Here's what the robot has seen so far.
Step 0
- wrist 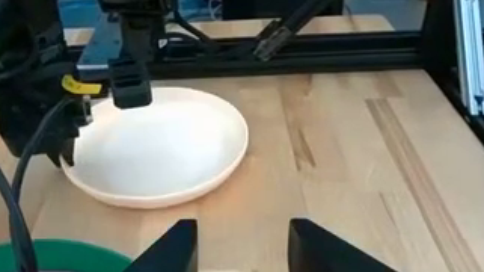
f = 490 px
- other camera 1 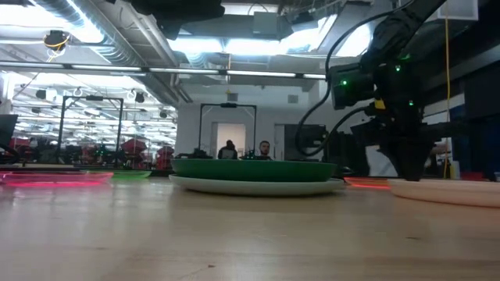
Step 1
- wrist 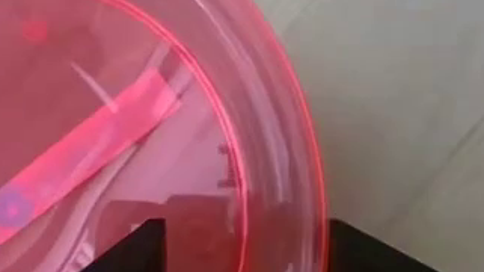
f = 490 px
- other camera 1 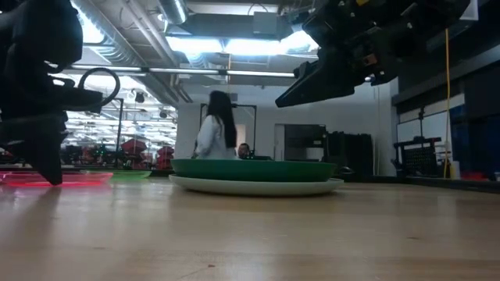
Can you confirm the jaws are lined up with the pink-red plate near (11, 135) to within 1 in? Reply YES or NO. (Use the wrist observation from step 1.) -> NO.
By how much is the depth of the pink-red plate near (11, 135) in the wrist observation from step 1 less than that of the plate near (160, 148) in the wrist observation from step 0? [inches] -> 14.6
